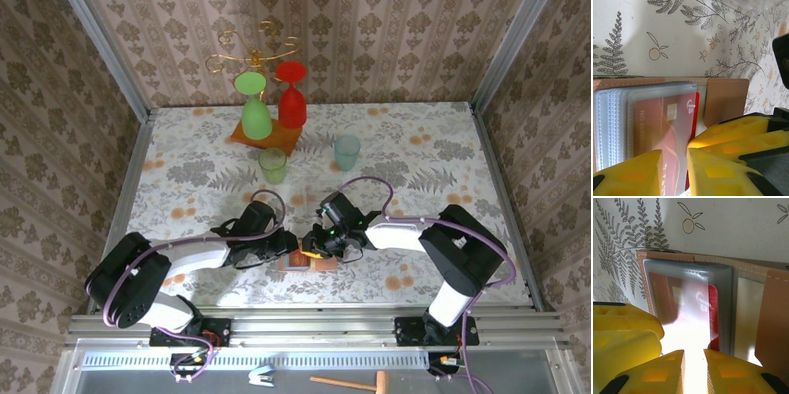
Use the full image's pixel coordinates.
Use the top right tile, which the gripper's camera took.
1. does the gold chip at (671, 110) fall within 0.6 inches of gripper tips
no
